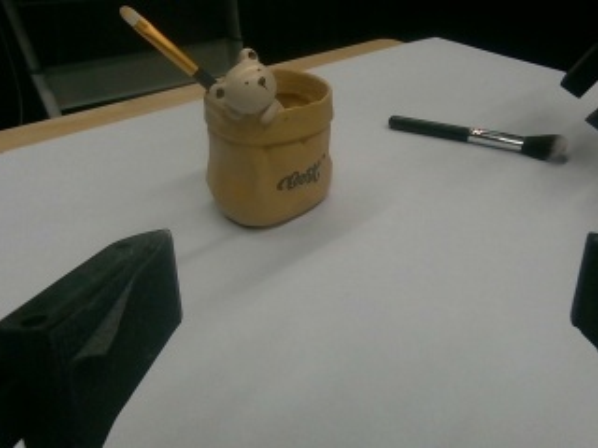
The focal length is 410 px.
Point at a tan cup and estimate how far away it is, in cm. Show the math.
Position in the image: (268, 163)
Endpoints: (210, 147), (327, 147)
Span in the image = 327 - 210 = 117 px
Physical span: about 7.2 cm
Depth = focal length * physical span / span in the image = 410 * 7.2 / 117 = 25.2 cm
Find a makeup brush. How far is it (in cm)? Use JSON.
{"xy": [539, 146], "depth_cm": 34.0}
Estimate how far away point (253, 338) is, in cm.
19.7
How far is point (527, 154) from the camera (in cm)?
34.7
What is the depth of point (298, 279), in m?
0.23
